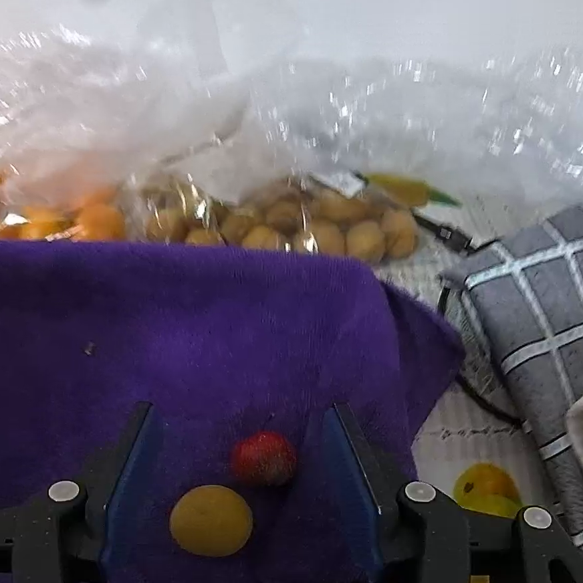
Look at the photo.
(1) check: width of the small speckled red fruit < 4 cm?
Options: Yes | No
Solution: Yes
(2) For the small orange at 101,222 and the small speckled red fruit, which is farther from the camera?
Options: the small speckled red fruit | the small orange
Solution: the small orange
